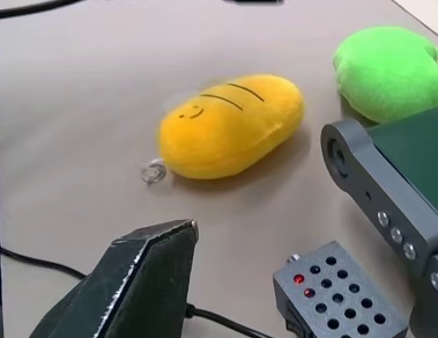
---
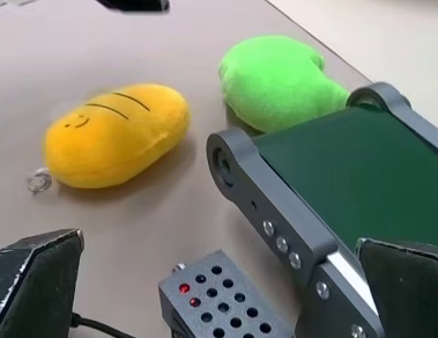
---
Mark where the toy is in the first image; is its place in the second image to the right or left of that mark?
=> Left.
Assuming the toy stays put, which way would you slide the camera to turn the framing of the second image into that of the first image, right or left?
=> Left.
